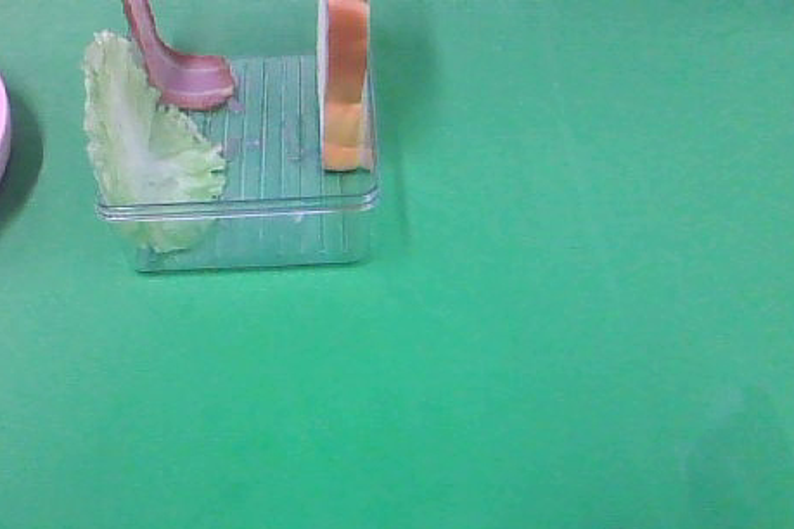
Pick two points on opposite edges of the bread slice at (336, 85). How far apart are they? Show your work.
Physical span ≈ 2.2 cm
Edges: (319, 85), (366, 85)
Span in the image = 366 − 319 = 47 px
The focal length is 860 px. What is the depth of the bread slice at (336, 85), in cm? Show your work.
Distance from the camera = focal length × physical span ÷ span in the image = 860 × 2.2 ÷ 47 = 40.3 cm
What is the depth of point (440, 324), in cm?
40.9
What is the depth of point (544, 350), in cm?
39.6
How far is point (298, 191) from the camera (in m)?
0.462
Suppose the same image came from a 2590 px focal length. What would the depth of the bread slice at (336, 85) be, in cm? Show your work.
Distance from the camera = focal length × physical span ÷ span in the image = 2590 × 2.2 ÷ 47 = 121.2 cm
